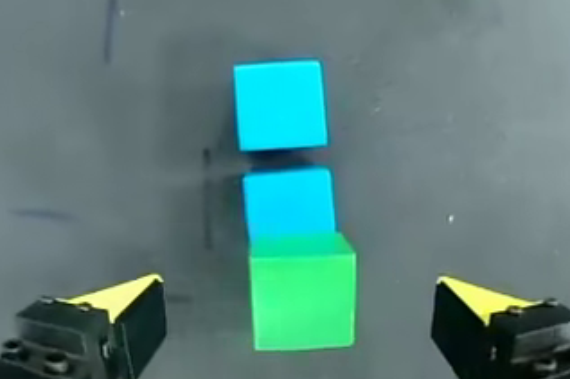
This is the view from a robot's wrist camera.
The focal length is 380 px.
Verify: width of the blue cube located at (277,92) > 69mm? No
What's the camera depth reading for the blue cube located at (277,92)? 130mm
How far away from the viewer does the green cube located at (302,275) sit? 100mm
